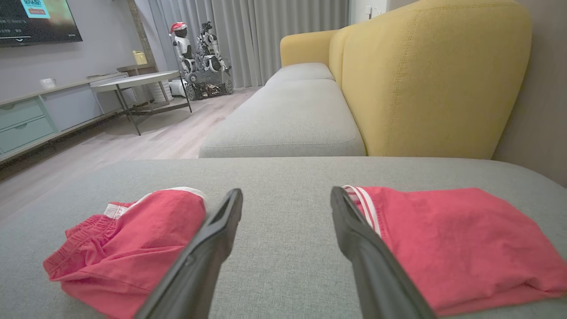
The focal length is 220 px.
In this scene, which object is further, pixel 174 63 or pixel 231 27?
pixel 174 63

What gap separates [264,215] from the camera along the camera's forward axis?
0.328m

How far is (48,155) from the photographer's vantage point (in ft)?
5.994

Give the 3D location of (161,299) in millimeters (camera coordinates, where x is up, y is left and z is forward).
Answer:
(-32, 32, 56)

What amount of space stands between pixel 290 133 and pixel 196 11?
12.300ft

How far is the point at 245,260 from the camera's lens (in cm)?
26.9

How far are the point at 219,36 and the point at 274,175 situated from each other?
3.831 metres

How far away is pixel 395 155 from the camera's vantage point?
598 millimetres

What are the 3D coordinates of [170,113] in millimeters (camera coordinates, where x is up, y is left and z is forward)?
(777, 1372, 2620)

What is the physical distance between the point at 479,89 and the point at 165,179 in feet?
2.363

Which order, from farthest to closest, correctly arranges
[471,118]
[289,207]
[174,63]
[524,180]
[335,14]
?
[174,63] > [335,14] > [471,118] > [524,180] > [289,207]

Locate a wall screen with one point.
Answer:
(35, 18)

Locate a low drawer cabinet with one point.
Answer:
[26,119]

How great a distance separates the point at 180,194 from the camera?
0.301m

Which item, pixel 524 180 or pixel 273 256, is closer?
pixel 273 256

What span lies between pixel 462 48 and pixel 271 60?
3508 mm

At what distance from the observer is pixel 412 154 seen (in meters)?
0.581

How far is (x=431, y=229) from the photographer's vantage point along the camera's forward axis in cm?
23.8

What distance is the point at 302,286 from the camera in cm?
23.5
